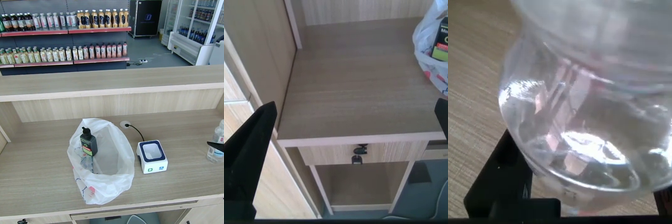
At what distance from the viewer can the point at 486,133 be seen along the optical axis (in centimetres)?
20.3

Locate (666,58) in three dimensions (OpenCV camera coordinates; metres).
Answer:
(0.111, -0.055, 0.207)

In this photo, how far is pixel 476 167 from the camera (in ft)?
0.631

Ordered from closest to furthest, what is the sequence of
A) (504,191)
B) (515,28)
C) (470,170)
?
(504,191)
(470,170)
(515,28)

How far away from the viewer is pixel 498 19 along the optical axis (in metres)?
0.246

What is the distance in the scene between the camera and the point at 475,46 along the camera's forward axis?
23.5cm

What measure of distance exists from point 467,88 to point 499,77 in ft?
0.115

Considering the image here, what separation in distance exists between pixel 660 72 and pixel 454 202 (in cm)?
22.8

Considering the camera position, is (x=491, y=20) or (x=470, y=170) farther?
(x=491, y=20)

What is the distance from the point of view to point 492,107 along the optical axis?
0.212 metres

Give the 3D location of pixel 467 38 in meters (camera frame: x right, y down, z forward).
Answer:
(-0.106, -0.085, 0.238)

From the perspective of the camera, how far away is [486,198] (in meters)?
0.069

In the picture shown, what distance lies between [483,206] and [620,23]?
0.713ft

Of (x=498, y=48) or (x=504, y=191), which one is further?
(x=498, y=48)

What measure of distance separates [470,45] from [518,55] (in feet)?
0.190

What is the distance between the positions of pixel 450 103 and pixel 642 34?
0.705 feet

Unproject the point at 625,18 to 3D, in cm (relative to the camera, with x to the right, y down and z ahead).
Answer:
(7.2, -10.2, 21.8)

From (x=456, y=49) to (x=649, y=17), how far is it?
8.55 inches

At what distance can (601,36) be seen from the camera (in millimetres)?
218

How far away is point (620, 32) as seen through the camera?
21.8 cm

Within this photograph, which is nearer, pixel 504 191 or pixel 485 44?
pixel 504 191

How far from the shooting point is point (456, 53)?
232 millimetres

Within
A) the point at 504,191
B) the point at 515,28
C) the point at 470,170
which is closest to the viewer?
the point at 504,191
